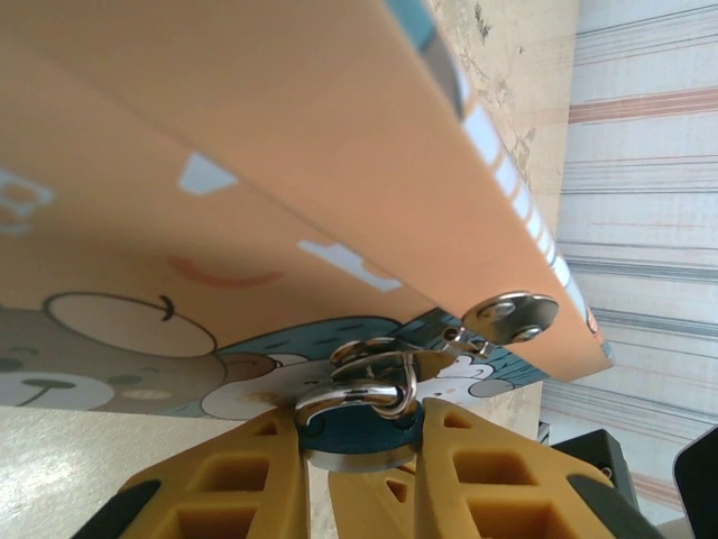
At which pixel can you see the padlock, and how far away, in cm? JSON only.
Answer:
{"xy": [360, 418], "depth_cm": 8.1}

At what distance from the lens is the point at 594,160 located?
63.7 centimetres

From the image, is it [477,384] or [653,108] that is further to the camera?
[653,108]

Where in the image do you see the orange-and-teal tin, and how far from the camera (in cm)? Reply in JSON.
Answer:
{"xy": [224, 124], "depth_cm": 3.4}

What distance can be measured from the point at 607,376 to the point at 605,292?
0.398 ft

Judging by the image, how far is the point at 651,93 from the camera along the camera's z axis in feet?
1.96

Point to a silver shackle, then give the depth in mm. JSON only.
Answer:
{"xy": [357, 385], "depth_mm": 75}

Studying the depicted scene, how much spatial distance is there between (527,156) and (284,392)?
0.45 metres

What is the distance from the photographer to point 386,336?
0.07m

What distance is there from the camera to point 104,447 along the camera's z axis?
13.9 cm

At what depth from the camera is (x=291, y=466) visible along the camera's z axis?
67 mm

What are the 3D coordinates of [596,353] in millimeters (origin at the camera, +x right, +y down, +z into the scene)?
(51, 18, 91)

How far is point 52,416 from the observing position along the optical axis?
0.415ft

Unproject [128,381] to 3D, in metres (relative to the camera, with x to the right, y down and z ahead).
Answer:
(-0.038, 0.019, 0.073)

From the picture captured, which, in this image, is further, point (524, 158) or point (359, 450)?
point (524, 158)

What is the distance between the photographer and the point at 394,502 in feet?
0.36

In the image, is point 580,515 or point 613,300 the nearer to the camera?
point 580,515

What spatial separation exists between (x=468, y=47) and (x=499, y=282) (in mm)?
324

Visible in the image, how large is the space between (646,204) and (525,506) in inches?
26.48

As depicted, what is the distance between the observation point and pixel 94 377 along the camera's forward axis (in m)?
0.07
